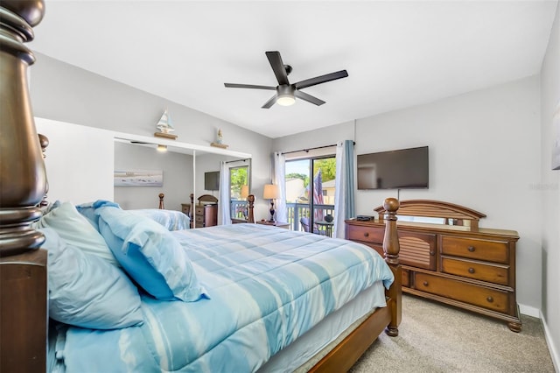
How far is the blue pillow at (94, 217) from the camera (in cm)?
124.5
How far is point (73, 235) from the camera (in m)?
0.923
